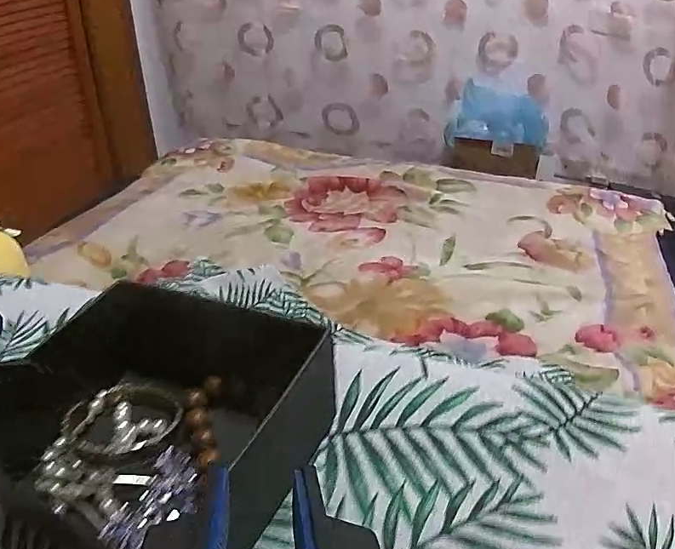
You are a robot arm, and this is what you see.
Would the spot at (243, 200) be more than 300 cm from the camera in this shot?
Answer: no
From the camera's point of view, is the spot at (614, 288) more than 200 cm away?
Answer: no
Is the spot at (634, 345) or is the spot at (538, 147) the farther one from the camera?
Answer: the spot at (538, 147)
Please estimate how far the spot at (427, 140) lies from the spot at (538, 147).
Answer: approximately 45.8 cm
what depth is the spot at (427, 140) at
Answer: approximately 204.6 cm
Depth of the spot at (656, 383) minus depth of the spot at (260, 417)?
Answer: approximately 39.8 cm
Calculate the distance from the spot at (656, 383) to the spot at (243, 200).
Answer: approximately 94.0 cm
